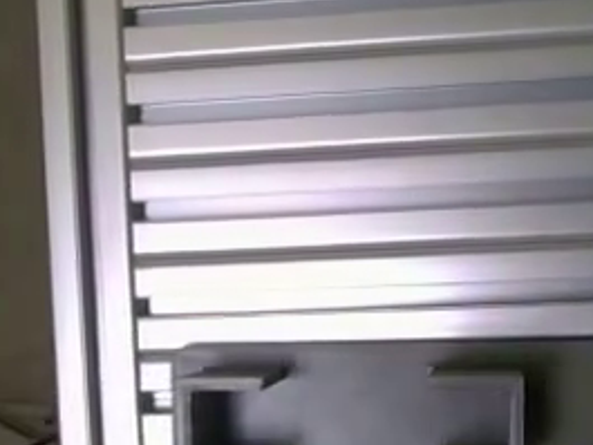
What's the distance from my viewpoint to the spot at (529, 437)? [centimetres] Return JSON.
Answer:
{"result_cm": 33.5}
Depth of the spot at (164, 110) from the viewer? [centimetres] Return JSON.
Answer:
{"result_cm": 38.2}
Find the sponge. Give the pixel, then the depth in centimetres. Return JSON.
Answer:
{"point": null, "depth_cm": null}
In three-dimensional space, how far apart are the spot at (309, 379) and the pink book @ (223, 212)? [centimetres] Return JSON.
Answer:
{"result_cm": null}
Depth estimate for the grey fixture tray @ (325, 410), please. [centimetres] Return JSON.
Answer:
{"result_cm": 35.0}
